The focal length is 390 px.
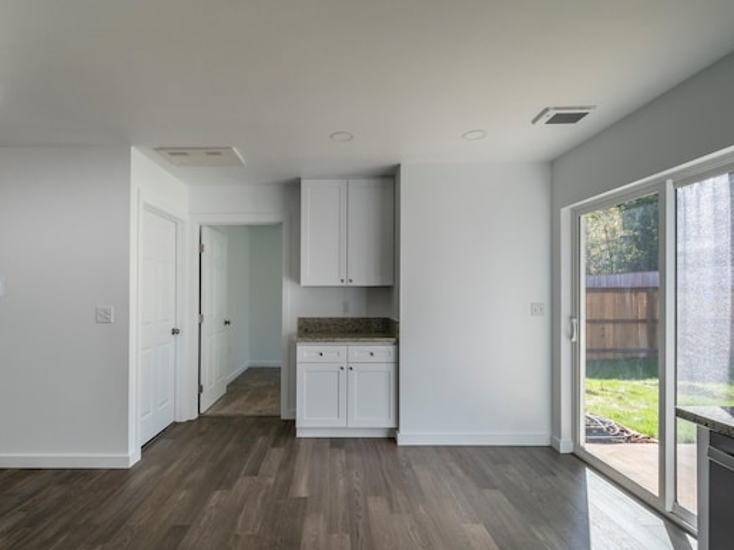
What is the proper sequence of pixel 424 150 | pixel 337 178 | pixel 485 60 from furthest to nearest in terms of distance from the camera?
pixel 337 178
pixel 424 150
pixel 485 60

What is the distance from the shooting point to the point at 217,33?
1.62 meters

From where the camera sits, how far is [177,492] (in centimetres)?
246

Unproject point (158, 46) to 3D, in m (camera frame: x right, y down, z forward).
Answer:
(-0.92, -1.00, 1.68)

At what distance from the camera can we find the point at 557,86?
2.18 metres

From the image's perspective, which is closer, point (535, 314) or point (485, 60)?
point (485, 60)

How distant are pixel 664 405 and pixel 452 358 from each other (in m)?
1.42

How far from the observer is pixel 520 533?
2154 millimetres

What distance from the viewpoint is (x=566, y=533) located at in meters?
2.17

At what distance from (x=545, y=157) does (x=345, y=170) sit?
1.68m

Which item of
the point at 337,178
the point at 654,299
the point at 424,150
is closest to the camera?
the point at 654,299

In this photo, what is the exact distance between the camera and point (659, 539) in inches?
85.1

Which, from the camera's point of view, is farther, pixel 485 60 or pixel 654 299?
pixel 654 299

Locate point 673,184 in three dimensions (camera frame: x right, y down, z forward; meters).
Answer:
(1.79, -0.53, 2.46)

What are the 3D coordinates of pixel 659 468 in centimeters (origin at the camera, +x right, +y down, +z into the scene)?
(177, 118, 249)

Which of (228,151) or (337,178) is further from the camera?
(337,178)

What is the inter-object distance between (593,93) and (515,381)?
88.1 inches

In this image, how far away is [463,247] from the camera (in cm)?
347

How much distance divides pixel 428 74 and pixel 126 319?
2623mm

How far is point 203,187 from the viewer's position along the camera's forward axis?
3986 mm

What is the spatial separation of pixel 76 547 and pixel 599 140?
4018 mm

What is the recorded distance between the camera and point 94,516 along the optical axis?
215 centimetres

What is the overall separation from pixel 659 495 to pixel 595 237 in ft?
5.80
